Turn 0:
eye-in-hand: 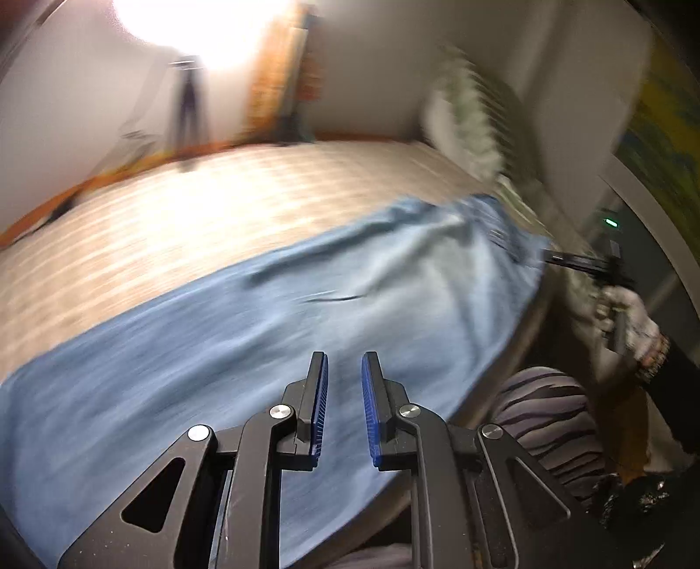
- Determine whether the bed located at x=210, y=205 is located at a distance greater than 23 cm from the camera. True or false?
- True
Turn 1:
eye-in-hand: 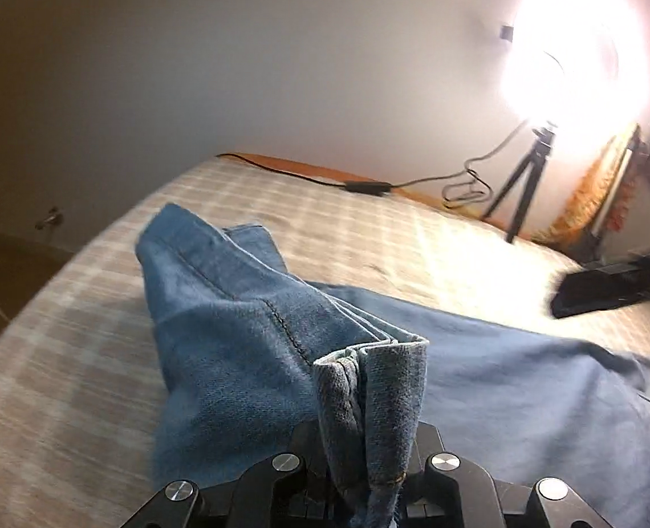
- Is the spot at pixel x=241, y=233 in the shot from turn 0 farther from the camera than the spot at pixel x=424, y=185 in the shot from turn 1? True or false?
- False
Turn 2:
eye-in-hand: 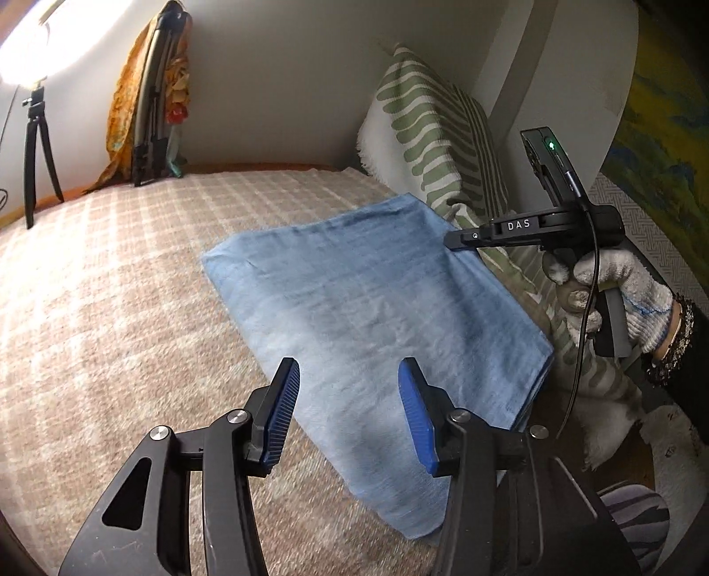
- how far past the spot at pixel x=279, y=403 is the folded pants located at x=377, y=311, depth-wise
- 10.7 cm
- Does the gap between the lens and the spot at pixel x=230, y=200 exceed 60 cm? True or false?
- False
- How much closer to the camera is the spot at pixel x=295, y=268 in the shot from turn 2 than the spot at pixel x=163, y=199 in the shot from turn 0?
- 9.6 cm
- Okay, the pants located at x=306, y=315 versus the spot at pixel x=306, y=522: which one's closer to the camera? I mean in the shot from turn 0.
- The spot at pixel x=306, y=522
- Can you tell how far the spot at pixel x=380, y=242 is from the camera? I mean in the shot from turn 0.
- 32.1 cm
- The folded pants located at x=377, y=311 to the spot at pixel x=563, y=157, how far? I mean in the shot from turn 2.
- 19.8 cm
